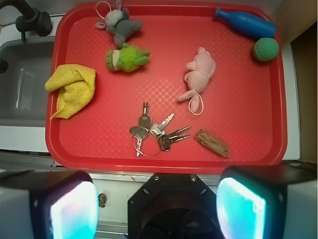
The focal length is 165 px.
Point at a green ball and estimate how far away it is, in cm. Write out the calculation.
Pixel: (265, 49)
Opposite edges: (253, 49), (279, 49)
Size in the image = 279 − 253 = 26 px
Physical size ≈ 4.1 cm
Distance from the camera = focal length × physical size / size in the image = 165 × 4.1 / 26 = 26.0 cm
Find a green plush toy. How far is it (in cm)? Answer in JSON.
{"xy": [126, 57], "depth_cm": 27.2}
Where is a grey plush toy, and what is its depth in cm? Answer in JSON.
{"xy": [121, 26], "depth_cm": 28.2}
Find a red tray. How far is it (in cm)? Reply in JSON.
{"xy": [74, 154], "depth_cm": 29.5}
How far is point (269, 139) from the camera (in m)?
0.281
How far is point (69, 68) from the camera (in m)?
0.274
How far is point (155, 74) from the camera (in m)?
0.298
